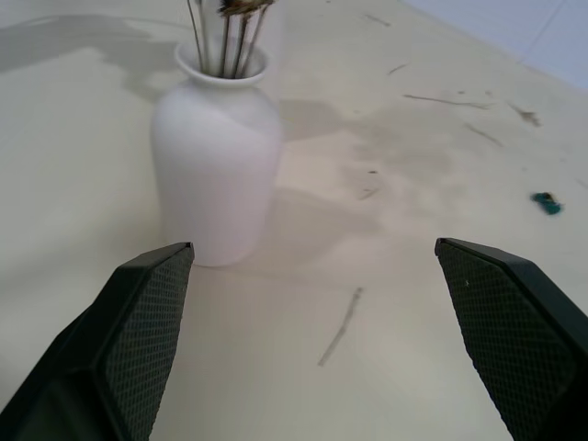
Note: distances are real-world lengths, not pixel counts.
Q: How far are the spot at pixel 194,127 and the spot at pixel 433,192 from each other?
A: Around 0.260 m.
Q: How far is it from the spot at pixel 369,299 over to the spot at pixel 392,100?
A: Around 0.298 m.
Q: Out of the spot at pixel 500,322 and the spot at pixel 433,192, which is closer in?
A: The spot at pixel 500,322.
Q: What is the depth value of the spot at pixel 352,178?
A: Around 0.353 m.
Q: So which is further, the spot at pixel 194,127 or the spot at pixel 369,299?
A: The spot at pixel 369,299.
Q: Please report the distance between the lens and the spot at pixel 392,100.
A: Around 0.462 m.
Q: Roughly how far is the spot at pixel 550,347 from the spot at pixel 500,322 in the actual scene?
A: Around 0.013 m.
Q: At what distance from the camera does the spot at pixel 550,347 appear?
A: Around 0.061 m.
